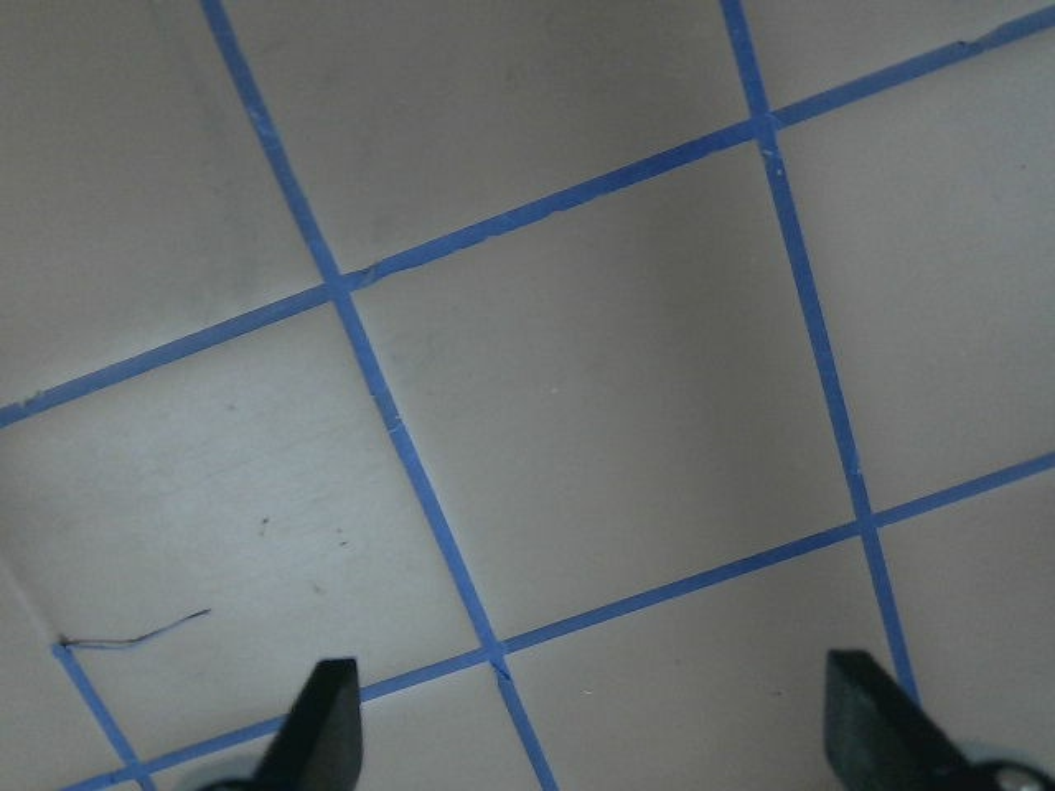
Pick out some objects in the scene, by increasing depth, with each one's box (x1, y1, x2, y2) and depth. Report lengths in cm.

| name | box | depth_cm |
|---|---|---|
| dark blue thread | [722, 0, 918, 700] | 38.3 |
| dark blue thread | [51, 644, 157, 791] | 47.3 |

